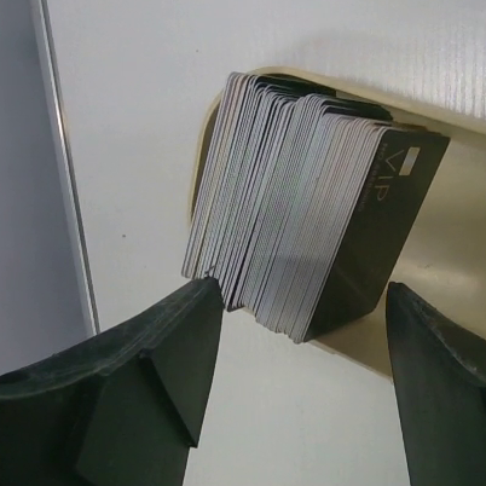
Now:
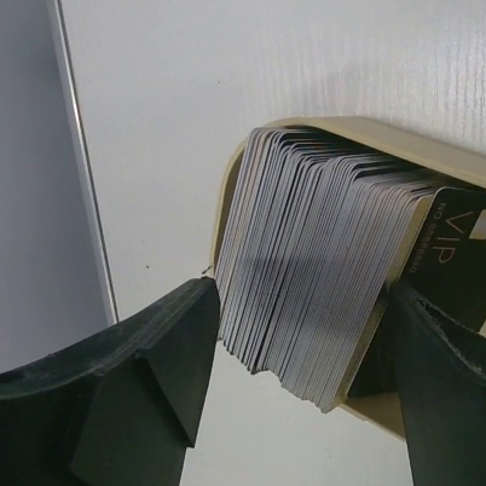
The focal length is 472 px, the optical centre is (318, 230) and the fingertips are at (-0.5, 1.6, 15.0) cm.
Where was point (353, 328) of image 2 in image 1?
[322, 257]
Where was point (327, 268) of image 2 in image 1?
[298, 200]
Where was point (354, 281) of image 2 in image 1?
[323, 209]
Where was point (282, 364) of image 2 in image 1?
[256, 299]
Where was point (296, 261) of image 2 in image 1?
[270, 195]
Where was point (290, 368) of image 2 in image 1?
[264, 302]
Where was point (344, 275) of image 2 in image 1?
[314, 204]
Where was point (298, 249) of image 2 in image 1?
[271, 183]
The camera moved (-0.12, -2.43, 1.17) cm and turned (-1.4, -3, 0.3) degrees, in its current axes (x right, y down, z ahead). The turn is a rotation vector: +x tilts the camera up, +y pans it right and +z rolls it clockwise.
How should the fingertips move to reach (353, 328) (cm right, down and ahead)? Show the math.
Same point in image 1: (322, 257)
Lens distortion: small
With the camera's turn undone = (322, 257) rotated by (1.4, 3, -0.3) degrees = (347, 245)
Disparity in y = 245 − 328 = -83 px
Pixels from centre = 245 − 230 = 15 px
Depth = (focal length × move down − pixels from centre × move ahead) ÷ disparity = (472 × (-2.43) − 15 × 1.17) ÷ (-83) = (-1146.96 − 17.55) ÷ (-83) = -1164.51 ÷ (-83) = 14.0 cm
Right of the camera = (x − centre x) × depth ÷ focal length = (353 − 318) × 14.0 ÷ 472 = 1.0 cm
Down from the camera = (y − centre y) × depth ÷ focal length = (328 − 230) × 14.0 ÷ 472 = 2.9 cm
Offset = (right, down, depth) − fingertips = (1.0, 2.9, 14.0) − (-0.5, 1.6, 15.0) = (1.5, 1.3, -1.0) cm
Between the fingers? yes
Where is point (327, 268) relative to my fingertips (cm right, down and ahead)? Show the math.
Same point in image 1: (298, 200)
Lens distortion: small
With the camera's turn undone = (298, 200) rotated by (1.4, 3, -0.3) degrees = (323, 188)
Disparity in y = 188 − 268 = -80 px
Pixels from centre = 188 − 230 = -42 px
Depth = (focal length × move down − pixels from centre × move ahead) ÷ disparity = (472 × (-2.43) − (-42) × 1.17) ÷ (-80) = (-1146.96 − (-49.14)) ÷ (-80) = -1097.82 ÷ (-80) = 13.7 cm
Right of the camera = (x − centre x) × depth ÷ focal length = (327 − 318) × 13.7 ÷ 472 = 0.3 cm
Down from the camera = (y − centre y) × depth ÷ focal length = (268 − 230) × 13.7 ÷ 472 = 1.1 cm
Offset = (right, down, depth) − fingertips = (0.3, 1.1, 13.7) − (-0.5, 1.6, 15.0) = (0.8, -0.5, -1.3) cm
Between the fingers? maybe
